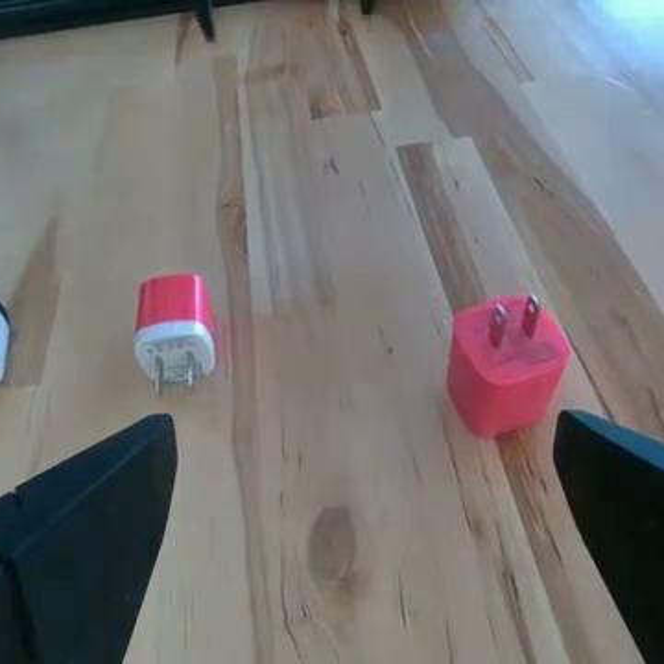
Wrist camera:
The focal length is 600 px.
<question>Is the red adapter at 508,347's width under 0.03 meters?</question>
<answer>no</answer>
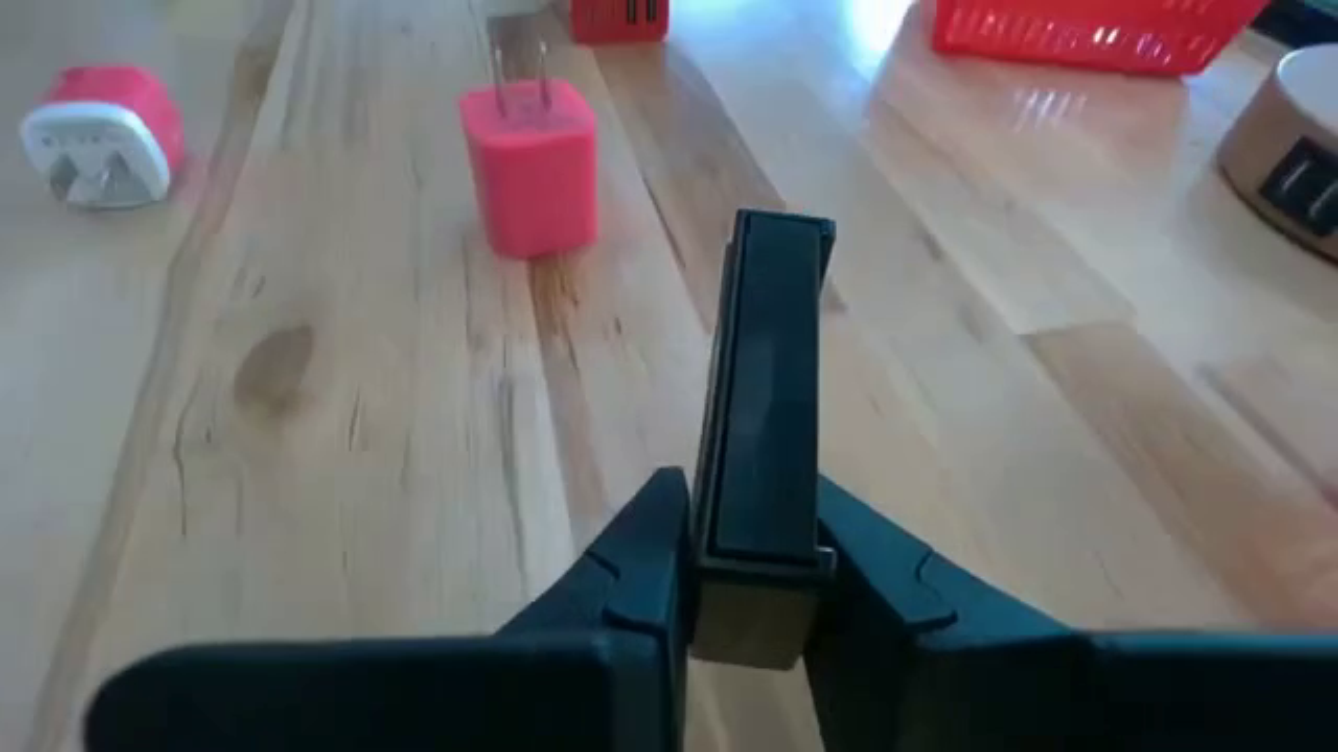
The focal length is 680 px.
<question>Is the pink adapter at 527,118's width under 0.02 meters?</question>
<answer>no</answer>
